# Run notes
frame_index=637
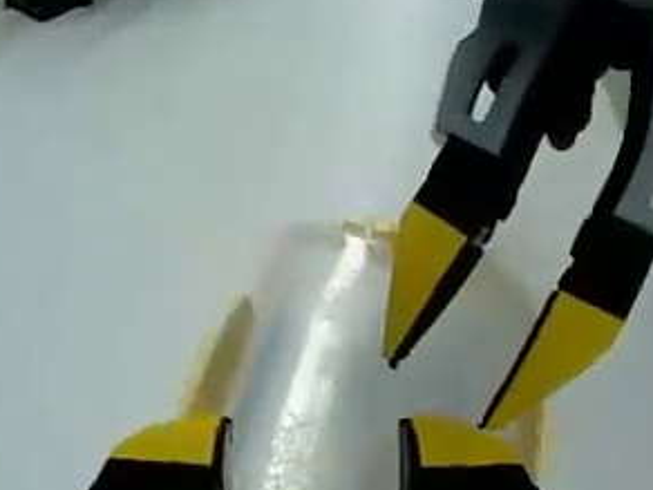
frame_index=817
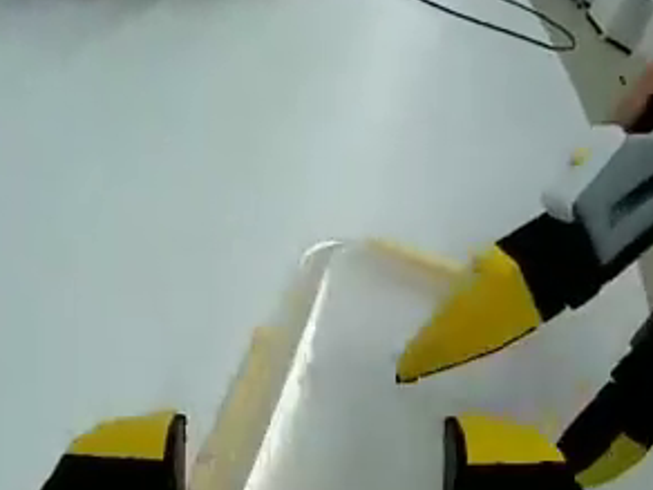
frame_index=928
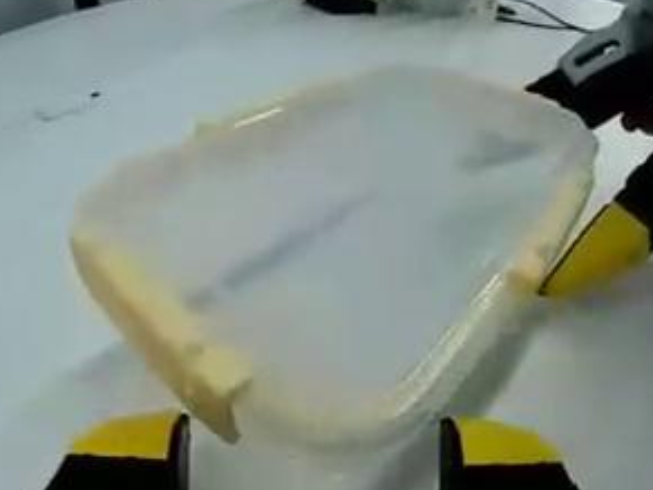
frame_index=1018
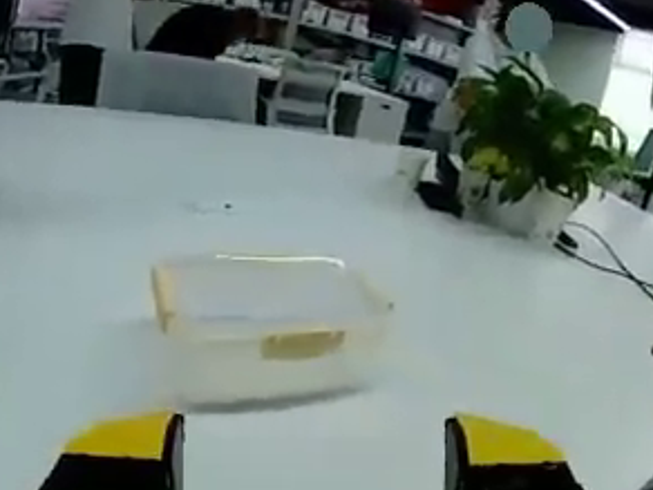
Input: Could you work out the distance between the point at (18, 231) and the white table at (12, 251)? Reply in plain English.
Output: Roughly 0.048 m in a straight line.
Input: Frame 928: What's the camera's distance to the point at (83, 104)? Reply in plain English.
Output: The camera is 0.367 m from the point at (83, 104).
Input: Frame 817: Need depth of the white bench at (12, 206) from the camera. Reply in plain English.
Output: I'd estimate 0.237 m.
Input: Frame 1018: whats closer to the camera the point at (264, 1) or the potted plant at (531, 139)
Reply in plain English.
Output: I'd say the potted plant at (531, 139).
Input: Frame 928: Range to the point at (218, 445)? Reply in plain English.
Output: Roughly 0.140 m from the viewpoint.
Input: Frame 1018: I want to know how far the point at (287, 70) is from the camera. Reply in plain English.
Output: It's 3.196 m away.
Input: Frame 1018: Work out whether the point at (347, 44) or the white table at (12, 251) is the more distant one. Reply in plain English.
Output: The point at (347, 44) is deeper.
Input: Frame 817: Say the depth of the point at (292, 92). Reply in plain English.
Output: I'd say 0.375 m.
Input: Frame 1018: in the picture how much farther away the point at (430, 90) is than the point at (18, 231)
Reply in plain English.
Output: The gap is 5.239 m.
